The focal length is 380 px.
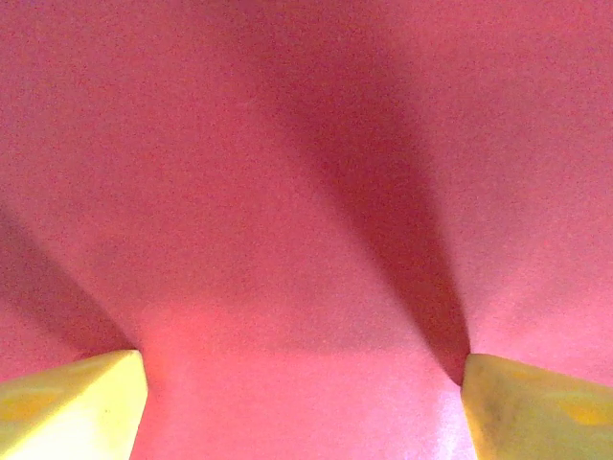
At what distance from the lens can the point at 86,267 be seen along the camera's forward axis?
8.3cm

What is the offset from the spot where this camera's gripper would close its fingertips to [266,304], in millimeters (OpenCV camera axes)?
(-8, -18, -8)

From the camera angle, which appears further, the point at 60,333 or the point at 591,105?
the point at 60,333

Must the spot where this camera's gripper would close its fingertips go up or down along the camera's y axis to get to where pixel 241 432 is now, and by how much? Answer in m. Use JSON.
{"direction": "down", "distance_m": 0.019}

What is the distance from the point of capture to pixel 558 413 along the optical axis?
63mm

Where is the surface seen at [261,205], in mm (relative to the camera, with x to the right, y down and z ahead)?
(-8, -6, 77)

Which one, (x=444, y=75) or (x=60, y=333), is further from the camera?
(x=60, y=333)

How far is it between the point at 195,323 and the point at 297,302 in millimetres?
24

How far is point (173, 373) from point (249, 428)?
0.085 ft

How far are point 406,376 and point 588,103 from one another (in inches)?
2.74

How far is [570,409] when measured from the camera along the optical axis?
66 millimetres

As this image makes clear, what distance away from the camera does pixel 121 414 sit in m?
0.082

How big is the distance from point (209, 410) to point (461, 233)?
7.6 cm

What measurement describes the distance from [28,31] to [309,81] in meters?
0.050

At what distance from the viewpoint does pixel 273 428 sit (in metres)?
0.100

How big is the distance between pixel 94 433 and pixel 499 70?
0.334ft

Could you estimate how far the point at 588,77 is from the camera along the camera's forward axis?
0.220 ft

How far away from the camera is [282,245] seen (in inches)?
3.16

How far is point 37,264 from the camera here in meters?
0.083

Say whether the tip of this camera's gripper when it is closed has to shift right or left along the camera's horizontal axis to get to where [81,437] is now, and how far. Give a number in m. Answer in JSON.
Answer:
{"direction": "left", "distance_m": 0.041}

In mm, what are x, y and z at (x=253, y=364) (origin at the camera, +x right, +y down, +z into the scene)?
(-11, 32, 92)

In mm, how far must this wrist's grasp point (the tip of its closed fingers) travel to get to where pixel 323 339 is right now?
11

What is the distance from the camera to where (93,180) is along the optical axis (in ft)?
0.247

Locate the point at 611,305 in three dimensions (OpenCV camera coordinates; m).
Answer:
(0.071, 0.016, 0.085)

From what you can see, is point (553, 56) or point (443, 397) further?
point (443, 397)
